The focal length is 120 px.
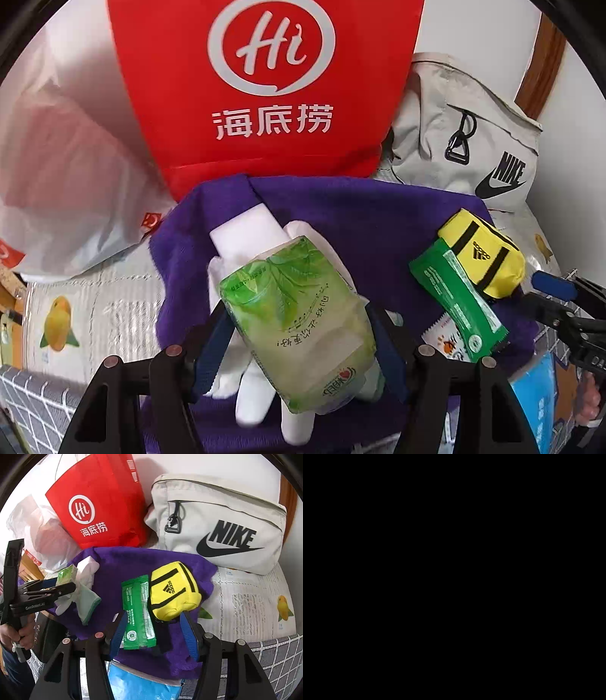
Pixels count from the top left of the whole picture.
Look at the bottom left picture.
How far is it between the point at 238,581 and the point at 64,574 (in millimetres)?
355

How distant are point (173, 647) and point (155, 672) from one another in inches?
1.68

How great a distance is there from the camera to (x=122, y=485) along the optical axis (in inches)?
6.26

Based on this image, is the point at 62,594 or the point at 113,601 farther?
the point at 113,601

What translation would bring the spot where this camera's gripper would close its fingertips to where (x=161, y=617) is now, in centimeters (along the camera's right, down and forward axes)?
(0.9, 1.1, 2.4)

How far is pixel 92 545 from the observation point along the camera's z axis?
0.30 metres

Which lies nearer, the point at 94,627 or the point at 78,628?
the point at 78,628

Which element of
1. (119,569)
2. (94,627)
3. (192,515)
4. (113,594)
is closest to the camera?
(192,515)

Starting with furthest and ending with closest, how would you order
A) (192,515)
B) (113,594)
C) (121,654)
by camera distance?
(113,594), (192,515), (121,654)

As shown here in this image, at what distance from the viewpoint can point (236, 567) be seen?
19.5 centimetres

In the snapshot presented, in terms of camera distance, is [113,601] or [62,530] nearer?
[113,601]

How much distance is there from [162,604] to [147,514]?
20.9 centimetres

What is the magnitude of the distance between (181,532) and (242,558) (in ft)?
0.43

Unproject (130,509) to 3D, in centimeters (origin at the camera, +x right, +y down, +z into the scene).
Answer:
(-4.9, -15.3, 20.3)

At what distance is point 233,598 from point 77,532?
0.41 m

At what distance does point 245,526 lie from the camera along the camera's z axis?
13.8 centimetres

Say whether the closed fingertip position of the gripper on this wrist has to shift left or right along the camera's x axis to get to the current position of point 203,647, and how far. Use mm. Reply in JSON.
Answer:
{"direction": "right", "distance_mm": 33}

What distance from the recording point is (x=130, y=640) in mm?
161

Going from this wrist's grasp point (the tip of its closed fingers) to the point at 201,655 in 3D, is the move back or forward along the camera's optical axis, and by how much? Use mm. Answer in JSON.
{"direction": "back", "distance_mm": 69}

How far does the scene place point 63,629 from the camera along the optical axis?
0.632 feet

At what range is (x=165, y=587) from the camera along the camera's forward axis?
0.619ft

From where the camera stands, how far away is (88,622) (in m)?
0.20

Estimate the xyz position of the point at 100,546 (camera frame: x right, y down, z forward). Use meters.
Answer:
(-0.150, -0.103, 0.292)

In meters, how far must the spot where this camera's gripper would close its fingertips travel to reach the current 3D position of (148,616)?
0.04

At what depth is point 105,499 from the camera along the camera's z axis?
174mm

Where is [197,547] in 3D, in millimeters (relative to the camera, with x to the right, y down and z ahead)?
(80, -64, 195)

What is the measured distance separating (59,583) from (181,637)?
24.2 cm
